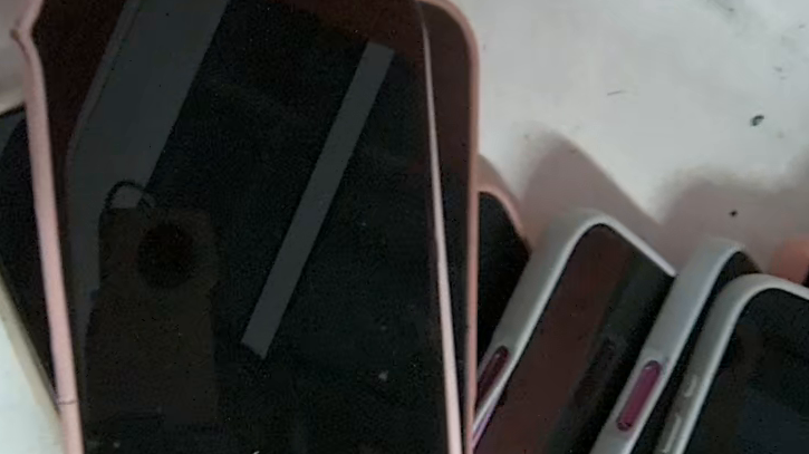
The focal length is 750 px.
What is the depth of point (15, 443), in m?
0.17
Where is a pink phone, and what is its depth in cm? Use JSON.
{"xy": [228, 98], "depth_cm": 13.6}
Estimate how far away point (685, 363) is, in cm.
22.1
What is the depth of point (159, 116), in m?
0.13
